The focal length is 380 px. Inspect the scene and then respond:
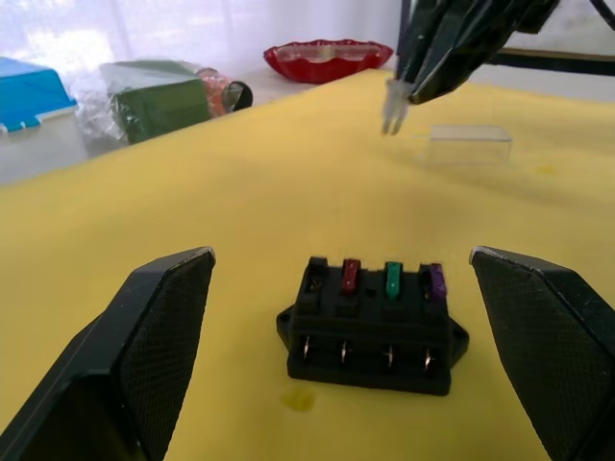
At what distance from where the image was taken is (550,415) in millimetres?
70

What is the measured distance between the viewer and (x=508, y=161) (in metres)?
0.32

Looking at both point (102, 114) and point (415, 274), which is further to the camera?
point (102, 114)

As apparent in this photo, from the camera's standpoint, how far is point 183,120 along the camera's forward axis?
47.0 cm

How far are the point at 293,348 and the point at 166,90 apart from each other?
39.9 cm

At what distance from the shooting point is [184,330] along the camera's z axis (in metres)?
0.08

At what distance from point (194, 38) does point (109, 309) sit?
851 mm

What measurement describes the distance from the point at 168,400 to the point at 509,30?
171 millimetres

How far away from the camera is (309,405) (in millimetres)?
142

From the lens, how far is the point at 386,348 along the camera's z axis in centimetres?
14.8

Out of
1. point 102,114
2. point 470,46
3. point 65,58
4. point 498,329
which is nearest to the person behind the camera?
point 498,329

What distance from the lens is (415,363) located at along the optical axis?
0.15 meters

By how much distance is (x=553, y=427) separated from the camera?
6.9 cm

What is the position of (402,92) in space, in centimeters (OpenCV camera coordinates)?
(3.5, -5.1, 14.3)

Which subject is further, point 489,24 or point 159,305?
point 489,24

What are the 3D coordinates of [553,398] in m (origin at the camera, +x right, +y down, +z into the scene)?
(0.045, 0.031, 0.069)

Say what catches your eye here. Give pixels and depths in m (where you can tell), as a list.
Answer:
- clear rectangular cover (469, 145)
- pale grey blade fuse (392, 108): 0.146 m

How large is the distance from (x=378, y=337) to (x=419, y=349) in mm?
16
